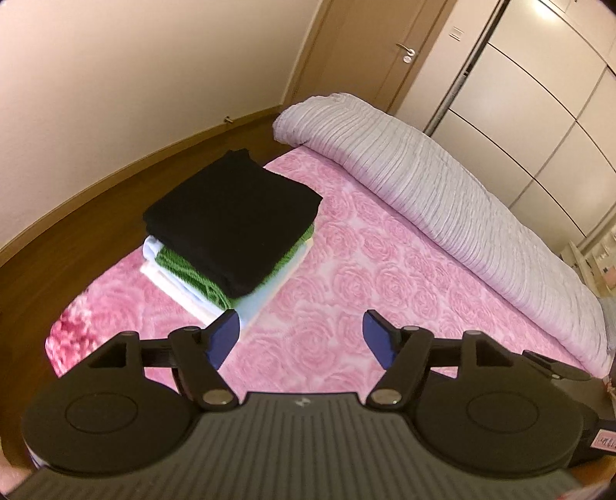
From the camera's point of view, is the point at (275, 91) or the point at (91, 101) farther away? the point at (275, 91)
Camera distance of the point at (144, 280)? 18.1 inches
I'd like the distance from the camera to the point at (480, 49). 51.9 inches
